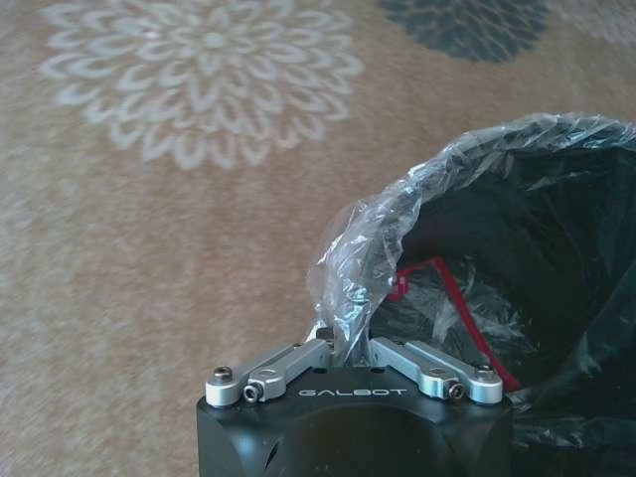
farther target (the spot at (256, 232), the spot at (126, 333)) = The spot at (256, 232)
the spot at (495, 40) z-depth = 0.698 m
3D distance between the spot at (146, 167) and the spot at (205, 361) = 0.251 m
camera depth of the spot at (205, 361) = 0.427 m
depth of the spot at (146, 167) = 0.490 m
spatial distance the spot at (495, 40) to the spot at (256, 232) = 0.568 m
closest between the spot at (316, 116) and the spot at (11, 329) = The spot at (11, 329)
